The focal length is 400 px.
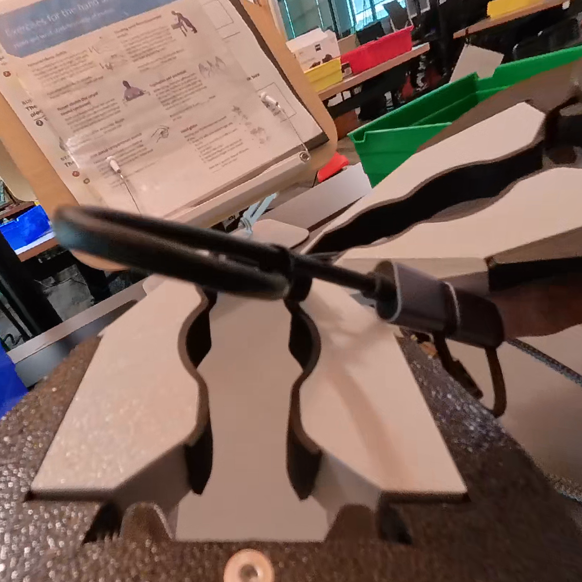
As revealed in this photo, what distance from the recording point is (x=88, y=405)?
73 mm

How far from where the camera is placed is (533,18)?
2.968 meters

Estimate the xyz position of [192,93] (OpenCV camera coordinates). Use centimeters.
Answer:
(-11.4, -22.0, 44.4)

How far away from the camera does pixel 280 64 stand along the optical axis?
1.629ft

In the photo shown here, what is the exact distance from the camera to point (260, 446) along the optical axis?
253mm

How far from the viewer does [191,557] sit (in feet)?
0.164

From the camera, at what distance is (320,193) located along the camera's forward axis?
69.7 centimetres

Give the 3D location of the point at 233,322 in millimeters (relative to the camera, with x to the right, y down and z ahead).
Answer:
(-63, 31, 405)

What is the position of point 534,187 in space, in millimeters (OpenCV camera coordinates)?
(72, -31, 131)

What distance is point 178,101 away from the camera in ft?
1.430

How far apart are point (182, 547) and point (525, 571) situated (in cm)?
4.6

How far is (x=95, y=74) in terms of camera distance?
1.341ft

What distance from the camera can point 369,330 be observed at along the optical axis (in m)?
0.101

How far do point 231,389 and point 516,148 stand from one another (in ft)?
0.793

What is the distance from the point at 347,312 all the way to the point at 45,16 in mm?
500

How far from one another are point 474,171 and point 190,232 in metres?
0.114
